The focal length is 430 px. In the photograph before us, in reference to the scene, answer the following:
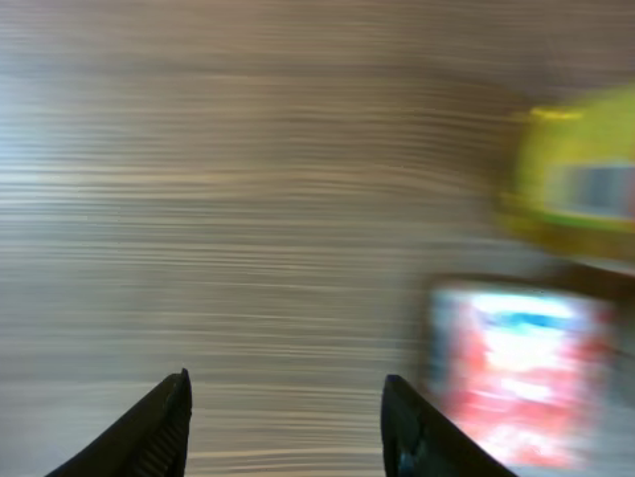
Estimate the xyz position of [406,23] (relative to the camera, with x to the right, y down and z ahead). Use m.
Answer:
(0.037, -0.089, 0.180)

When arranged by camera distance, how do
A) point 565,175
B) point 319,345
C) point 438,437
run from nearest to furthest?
point 438,437, point 565,175, point 319,345

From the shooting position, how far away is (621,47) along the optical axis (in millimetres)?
193

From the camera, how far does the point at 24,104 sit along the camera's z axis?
6.50 inches

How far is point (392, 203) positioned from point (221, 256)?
0.077m

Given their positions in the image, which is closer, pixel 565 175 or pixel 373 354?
pixel 565 175

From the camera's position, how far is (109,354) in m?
0.182

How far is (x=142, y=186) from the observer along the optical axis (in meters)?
0.175

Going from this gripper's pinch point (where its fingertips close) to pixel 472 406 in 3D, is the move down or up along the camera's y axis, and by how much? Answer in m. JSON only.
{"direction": "down", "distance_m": 0.036}

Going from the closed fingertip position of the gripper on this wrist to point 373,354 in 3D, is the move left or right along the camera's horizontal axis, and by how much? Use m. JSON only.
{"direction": "right", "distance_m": 0.033}

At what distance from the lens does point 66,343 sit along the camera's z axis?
7.07 inches

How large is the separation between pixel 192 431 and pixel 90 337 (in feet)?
0.206

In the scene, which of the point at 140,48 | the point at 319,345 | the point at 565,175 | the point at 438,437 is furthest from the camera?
the point at 319,345

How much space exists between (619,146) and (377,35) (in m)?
0.099

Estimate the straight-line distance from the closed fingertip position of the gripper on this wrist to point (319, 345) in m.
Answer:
0.100

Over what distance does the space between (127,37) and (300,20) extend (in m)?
0.071

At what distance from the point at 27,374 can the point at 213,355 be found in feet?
0.272

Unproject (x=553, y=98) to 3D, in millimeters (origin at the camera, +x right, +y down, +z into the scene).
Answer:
(102, -60, 192)

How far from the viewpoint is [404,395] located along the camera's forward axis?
0.081 meters

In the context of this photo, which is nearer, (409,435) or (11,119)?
(409,435)

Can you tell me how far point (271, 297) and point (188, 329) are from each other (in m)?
0.039

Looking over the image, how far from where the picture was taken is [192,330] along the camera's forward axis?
186mm

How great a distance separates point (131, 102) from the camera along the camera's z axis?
17.0 cm

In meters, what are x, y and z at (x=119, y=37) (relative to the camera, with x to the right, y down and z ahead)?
(-0.080, -0.081, 0.167)

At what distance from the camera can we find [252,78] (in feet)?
0.575

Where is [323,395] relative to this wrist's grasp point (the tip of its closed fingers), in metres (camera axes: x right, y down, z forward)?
(0.010, 0.037, 0.102)

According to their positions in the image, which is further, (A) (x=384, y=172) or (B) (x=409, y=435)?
(A) (x=384, y=172)
